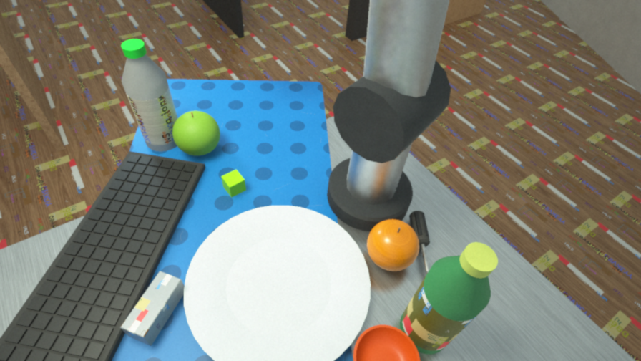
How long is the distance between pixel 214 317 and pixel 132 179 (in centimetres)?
26.5

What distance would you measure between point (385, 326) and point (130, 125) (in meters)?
1.813

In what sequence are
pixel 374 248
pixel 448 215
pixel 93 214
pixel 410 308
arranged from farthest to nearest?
1. pixel 448 215
2. pixel 93 214
3. pixel 374 248
4. pixel 410 308

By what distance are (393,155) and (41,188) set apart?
1.727 meters

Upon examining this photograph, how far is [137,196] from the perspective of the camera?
1.878 feet

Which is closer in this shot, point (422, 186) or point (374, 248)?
point (374, 248)

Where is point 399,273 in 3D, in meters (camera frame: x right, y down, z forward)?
(0.112, 0.131, 0.539)

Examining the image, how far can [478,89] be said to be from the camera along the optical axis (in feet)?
7.528

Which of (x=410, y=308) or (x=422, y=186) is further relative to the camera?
(x=422, y=186)

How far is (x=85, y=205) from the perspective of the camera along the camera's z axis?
5.169 ft

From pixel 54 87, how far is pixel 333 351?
2256mm

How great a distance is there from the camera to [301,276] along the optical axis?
52.1 cm

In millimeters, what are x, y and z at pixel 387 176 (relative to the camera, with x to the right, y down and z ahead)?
(92, -5, 523)

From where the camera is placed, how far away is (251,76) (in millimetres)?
2219

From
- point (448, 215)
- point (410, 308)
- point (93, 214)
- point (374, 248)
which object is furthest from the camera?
point (448, 215)

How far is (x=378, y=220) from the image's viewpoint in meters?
0.555

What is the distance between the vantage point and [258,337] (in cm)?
46.4

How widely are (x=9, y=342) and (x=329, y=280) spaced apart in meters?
0.380

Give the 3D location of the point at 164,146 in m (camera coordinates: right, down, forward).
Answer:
(-0.267, -0.058, 0.650)

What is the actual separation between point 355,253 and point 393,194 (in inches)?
4.19

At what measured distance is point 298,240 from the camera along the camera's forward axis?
0.557m

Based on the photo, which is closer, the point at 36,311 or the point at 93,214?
the point at 36,311

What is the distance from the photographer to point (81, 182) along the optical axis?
64.93 inches
